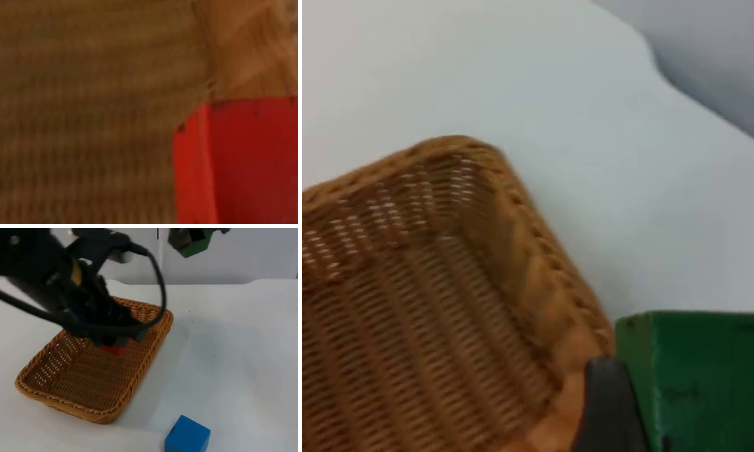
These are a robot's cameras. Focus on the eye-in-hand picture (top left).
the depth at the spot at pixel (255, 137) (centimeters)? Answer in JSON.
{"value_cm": 9.9}
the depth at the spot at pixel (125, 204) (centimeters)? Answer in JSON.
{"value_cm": 26.2}
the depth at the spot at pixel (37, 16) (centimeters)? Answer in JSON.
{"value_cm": 27.9}
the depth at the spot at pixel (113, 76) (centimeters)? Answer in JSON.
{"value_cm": 27.4}
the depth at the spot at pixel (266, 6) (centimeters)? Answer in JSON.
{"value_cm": 23.9}
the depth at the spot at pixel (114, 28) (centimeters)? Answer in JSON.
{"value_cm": 27.9}
